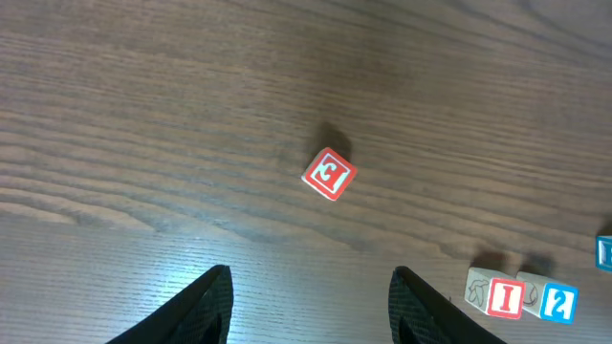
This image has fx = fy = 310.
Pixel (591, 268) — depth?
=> The camera is 11.2 in from pixel (591, 268).
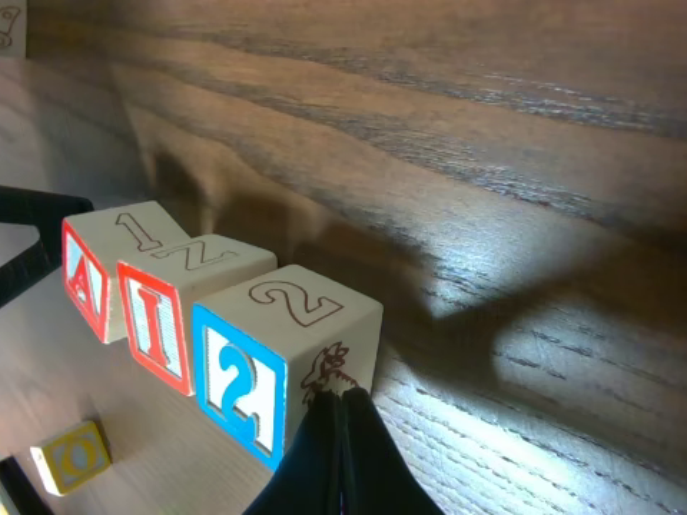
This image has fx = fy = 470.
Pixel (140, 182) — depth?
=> The camera is 6.3 in from pixel (140, 182).
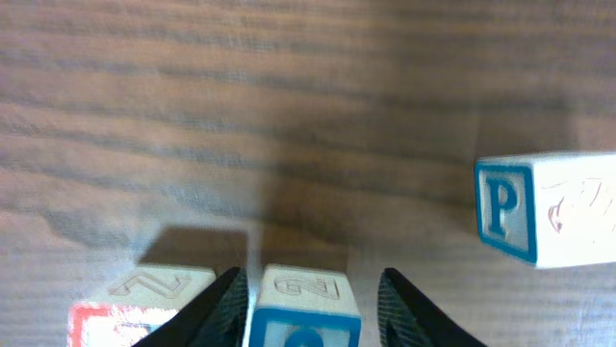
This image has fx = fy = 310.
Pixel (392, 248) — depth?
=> The camera is 4.5 in from pixel (392, 248).
